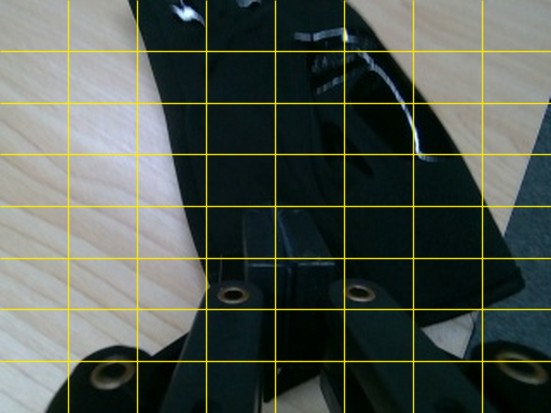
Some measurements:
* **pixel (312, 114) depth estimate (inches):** 5.9
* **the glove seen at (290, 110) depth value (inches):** 5.8
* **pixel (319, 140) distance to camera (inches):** 5.6
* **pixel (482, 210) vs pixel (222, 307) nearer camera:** pixel (222, 307)
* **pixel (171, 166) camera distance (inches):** 5.4
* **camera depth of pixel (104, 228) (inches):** 5.0
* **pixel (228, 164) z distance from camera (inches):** 5.1
